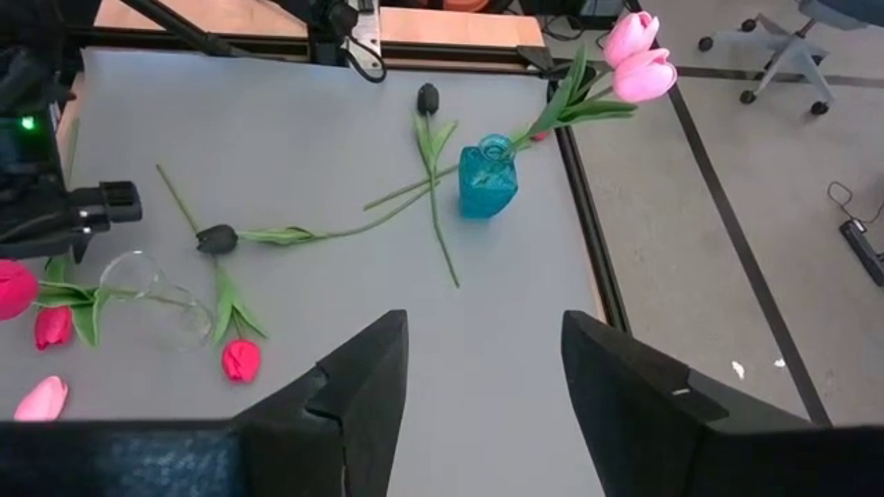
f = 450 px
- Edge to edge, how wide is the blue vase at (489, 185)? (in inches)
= 3
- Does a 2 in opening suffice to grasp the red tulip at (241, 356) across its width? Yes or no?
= yes
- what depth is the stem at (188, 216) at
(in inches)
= 22
